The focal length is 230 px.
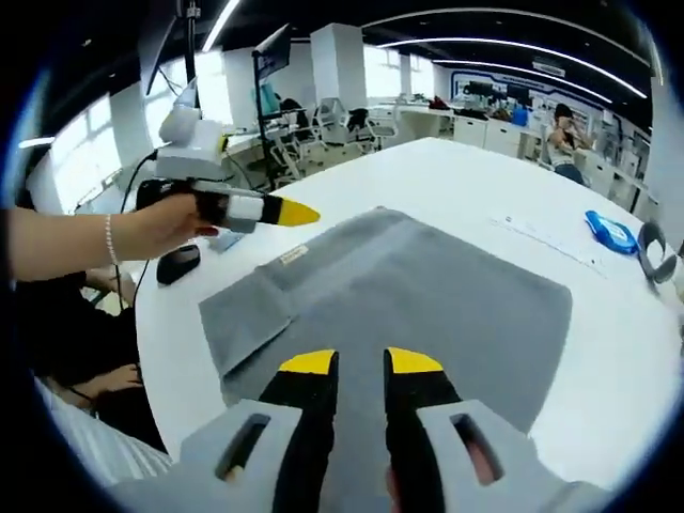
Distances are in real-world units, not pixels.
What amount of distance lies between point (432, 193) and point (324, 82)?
13.854 feet

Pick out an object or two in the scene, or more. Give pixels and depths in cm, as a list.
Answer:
- black mouse (176, 264): 29.0 cm
- towel (428, 283): 25.6 cm

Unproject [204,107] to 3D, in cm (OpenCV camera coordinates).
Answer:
(-266.7, -254.6, 277.7)

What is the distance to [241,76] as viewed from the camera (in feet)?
9.661

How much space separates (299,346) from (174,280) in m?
0.269

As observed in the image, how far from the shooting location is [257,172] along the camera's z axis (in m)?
2.251

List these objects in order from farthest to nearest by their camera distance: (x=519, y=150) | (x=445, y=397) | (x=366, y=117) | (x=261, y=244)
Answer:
(x=366, y=117), (x=519, y=150), (x=261, y=244), (x=445, y=397)

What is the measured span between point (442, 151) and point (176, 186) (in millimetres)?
806

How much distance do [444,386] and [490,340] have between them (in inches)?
6.40

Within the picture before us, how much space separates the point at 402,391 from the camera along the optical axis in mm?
67

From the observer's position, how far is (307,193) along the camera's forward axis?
495 mm

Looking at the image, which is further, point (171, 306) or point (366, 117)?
point (366, 117)

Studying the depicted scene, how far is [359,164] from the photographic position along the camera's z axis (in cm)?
63.5

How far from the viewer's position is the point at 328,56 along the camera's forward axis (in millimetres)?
2940

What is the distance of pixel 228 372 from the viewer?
178 mm

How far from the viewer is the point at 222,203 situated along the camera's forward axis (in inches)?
6.94

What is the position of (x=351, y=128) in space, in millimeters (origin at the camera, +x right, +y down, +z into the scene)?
(-42, -1826, 3071)

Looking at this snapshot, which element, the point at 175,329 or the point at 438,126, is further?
the point at 438,126
